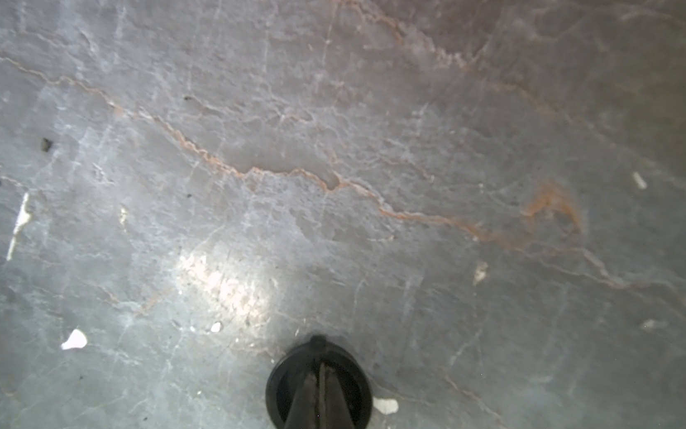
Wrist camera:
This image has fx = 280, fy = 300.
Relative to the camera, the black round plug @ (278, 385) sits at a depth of 3.7in.
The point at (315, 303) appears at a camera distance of 3.7in.
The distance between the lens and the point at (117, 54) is 3.5in.
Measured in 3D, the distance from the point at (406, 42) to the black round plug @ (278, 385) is 4.4in.
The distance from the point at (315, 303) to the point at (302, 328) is 0.4in.
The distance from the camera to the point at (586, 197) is 3.7in.
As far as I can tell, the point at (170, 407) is 3.8in from the camera.
